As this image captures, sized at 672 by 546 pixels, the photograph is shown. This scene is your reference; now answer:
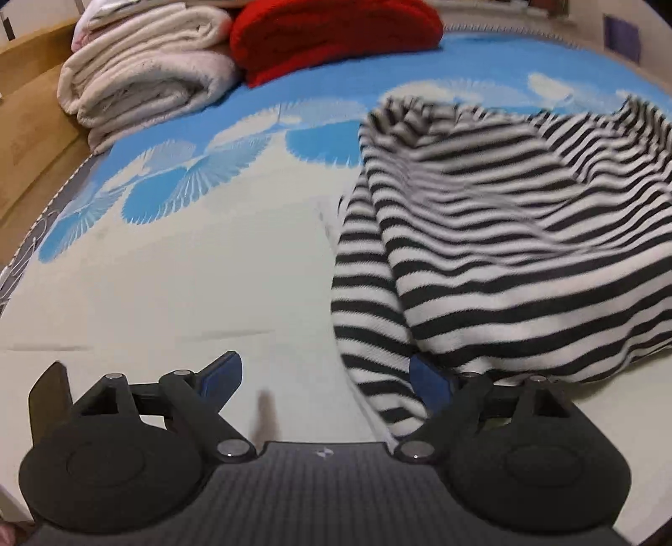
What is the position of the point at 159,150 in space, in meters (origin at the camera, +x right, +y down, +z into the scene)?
(-0.377, -0.292, 0.584)

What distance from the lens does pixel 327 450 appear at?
61 millimetres

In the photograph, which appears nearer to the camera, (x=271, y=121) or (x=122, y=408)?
(x=122, y=408)

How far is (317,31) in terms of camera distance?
62.4 cm

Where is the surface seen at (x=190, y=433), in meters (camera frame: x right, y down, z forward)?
(-0.034, 0.038, 0.065)

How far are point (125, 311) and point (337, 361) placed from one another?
0.766ft

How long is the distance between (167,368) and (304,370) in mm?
118

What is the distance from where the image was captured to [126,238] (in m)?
0.372

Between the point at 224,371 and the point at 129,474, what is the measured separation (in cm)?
7.9

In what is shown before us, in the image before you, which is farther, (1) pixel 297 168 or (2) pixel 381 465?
(1) pixel 297 168

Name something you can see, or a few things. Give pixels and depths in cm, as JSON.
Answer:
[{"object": "bed cover", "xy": [201, 273], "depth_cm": 28.2}]

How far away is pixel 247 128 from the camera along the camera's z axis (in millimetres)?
510

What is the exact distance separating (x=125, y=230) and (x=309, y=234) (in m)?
0.304

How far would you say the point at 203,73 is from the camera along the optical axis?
2.105 ft

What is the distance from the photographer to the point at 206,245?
30.8 cm

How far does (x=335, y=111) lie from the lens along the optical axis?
471mm

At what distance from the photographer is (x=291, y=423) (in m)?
0.177

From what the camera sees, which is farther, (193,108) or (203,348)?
(193,108)
